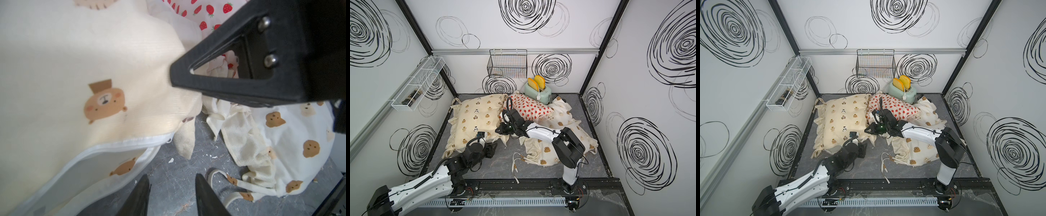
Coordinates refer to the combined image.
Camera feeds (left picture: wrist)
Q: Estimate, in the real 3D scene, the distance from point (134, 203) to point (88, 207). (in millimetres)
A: 132 millimetres
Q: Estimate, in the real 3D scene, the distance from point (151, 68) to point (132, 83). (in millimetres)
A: 17 millimetres
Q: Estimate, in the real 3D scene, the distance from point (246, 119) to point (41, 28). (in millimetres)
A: 326 millimetres
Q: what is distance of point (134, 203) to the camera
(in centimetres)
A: 6.5 centimetres
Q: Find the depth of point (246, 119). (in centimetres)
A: 27.7 centimetres
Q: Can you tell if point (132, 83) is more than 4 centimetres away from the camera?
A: yes
